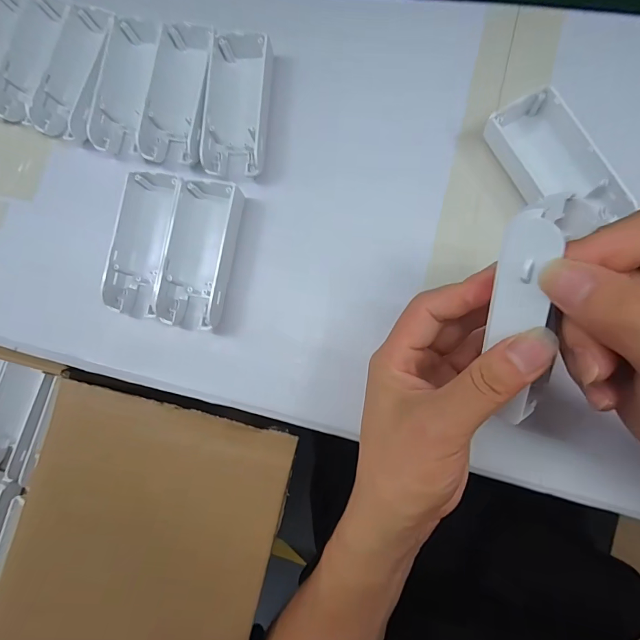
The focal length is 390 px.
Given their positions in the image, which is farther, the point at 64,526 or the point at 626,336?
the point at 64,526

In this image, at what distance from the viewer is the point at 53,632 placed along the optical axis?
0.287 meters

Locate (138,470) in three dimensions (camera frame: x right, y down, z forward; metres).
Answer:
(-0.138, 0.114, 0.298)

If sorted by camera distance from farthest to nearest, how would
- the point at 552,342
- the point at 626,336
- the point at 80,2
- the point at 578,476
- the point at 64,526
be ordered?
1. the point at 80,2
2. the point at 64,526
3. the point at 578,476
4. the point at 552,342
5. the point at 626,336

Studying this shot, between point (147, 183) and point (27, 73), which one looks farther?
point (27, 73)

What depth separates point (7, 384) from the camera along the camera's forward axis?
1.226 ft

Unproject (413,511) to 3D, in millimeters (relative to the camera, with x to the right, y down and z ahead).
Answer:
(46, 94, 192)

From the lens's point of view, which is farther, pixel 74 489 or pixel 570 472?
pixel 74 489

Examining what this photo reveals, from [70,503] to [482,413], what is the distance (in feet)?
0.982

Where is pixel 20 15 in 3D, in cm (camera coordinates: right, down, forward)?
(-25.7, -26.2, 33.7)

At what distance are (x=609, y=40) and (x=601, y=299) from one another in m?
0.445

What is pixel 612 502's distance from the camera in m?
0.258

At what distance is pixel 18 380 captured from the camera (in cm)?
38.1

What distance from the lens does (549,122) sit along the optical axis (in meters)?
0.276

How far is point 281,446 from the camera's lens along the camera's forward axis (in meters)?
0.292

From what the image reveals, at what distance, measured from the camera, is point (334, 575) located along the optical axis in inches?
9.25

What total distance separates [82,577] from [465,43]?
19.42 inches

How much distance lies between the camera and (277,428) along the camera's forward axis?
0.299 meters

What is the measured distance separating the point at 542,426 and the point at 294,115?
298 mm

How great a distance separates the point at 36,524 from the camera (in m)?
0.289

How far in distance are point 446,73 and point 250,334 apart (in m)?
0.250

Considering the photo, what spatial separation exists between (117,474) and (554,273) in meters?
0.314

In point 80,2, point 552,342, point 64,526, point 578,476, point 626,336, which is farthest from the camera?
point 80,2
